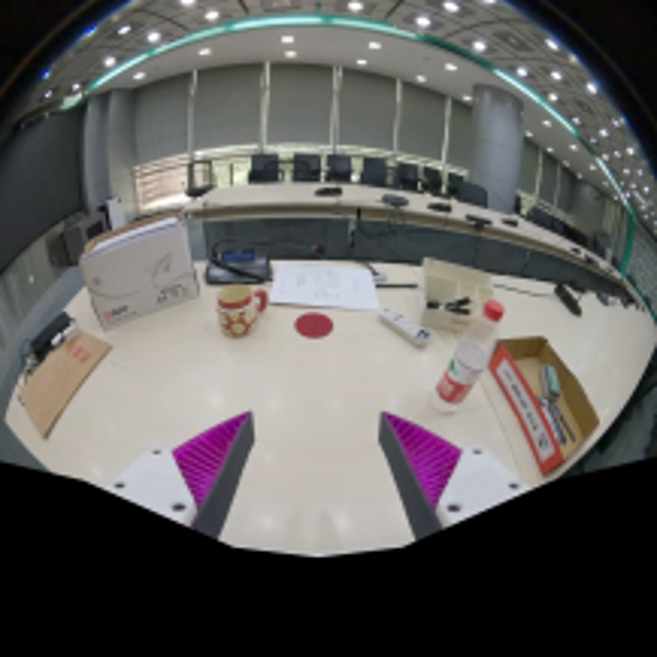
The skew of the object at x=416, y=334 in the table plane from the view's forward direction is 46 degrees.
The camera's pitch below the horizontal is 39 degrees.
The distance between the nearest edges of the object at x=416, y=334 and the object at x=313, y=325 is 12 centimetres.
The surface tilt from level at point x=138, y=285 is 90 degrees.
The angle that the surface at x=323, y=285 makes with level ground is 3 degrees.
